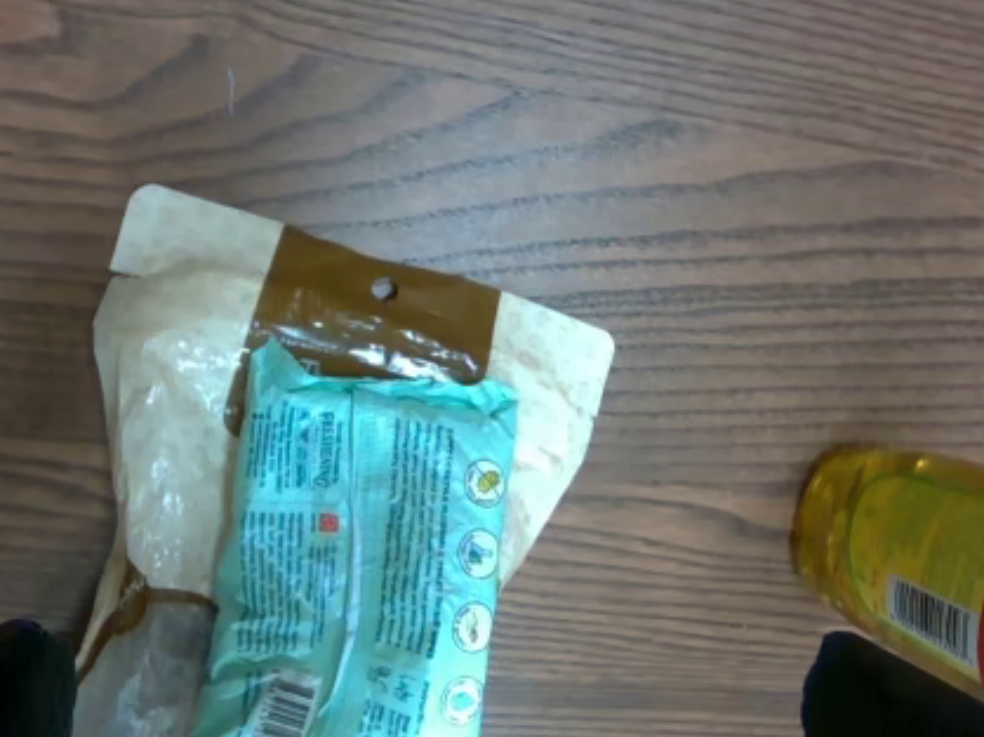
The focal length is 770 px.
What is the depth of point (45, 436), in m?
0.23
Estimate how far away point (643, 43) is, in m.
0.24
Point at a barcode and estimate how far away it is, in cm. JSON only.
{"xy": [940, 622], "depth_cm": 22.3}
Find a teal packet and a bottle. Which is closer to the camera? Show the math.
Teal packet: at (340, 721), depth ≈ 19.8 cm
Bottle: at (940, 547), depth ≈ 22.4 cm
Depths: 19.8 < 22.4
Closer to the camera: teal packet
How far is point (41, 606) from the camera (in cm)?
23.2
